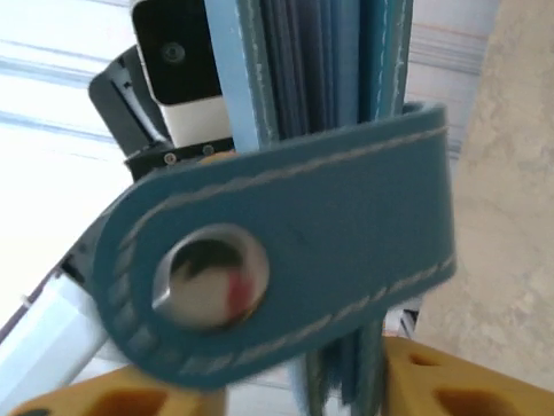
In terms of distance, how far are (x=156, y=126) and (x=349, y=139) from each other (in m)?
0.218

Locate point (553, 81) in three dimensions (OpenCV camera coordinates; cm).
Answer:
(23.5, -10.7, 36.6)

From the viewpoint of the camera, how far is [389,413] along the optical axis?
0.082 m

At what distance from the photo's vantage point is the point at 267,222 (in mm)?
58

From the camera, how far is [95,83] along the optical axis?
0.260 m

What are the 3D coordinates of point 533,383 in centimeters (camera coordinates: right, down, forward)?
(19.2, 13.1, 32.8)

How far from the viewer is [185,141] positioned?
0.195m

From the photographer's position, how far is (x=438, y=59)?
57.6cm

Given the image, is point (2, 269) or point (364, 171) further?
point (2, 269)

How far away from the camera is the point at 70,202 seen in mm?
671

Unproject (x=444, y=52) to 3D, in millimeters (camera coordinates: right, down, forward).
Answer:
(219, -204, 573)

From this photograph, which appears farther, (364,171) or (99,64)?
(99,64)

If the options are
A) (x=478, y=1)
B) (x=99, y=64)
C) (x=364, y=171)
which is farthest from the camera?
(x=99, y=64)

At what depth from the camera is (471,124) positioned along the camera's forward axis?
20.91 inches

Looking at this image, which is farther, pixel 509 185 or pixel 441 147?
pixel 509 185

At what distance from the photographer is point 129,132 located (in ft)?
0.873

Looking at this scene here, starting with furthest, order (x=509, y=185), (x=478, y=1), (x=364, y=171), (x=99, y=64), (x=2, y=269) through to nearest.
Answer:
(x=2, y=269) > (x=99, y=64) > (x=478, y=1) > (x=509, y=185) > (x=364, y=171)

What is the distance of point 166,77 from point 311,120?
0.395 ft

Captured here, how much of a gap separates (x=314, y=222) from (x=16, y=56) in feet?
2.307

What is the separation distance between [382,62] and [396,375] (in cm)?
5.1

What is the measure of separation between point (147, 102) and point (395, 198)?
0.219 m

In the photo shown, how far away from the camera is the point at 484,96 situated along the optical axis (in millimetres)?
505

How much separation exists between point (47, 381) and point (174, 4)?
27.5cm
